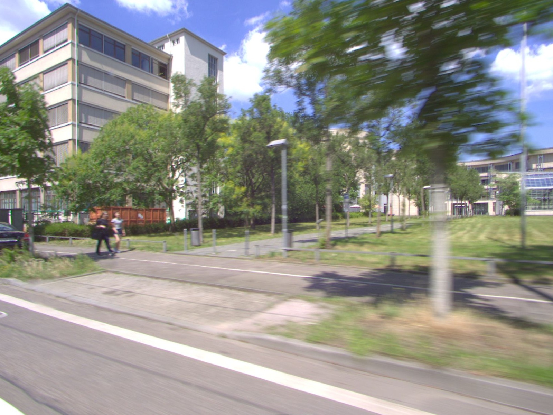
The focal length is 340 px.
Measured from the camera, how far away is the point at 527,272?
7.45 metres

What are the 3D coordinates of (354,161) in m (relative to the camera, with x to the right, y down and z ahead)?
(6.80, -3.84, 29.37)

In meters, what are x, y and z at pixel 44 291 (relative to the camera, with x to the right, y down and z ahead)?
(-5.01, 1.73, 7.37)

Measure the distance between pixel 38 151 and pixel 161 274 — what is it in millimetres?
4708

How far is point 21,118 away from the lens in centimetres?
941

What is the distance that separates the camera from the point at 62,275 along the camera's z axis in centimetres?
905

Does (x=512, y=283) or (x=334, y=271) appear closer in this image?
(x=512, y=283)

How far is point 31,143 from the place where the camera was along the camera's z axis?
944 centimetres

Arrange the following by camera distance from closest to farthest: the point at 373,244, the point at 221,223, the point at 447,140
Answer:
1. the point at 447,140
2. the point at 373,244
3. the point at 221,223

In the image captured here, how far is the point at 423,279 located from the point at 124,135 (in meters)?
17.2

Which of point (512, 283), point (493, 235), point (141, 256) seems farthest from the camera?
point (493, 235)

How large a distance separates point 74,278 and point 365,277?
7230 millimetres

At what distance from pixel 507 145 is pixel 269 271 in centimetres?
606

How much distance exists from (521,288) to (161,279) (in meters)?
7.85

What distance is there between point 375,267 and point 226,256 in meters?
5.23

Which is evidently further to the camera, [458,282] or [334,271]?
[334,271]

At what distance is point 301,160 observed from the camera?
25165mm

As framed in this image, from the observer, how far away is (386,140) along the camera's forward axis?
17560mm

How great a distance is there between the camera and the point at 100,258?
39.3 ft

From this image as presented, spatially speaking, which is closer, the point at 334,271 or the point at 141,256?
the point at 334,271

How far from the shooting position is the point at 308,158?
2484cm

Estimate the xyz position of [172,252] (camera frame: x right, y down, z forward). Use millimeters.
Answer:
(-3933, 1650, 12930)

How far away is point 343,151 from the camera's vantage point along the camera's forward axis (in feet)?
97.3
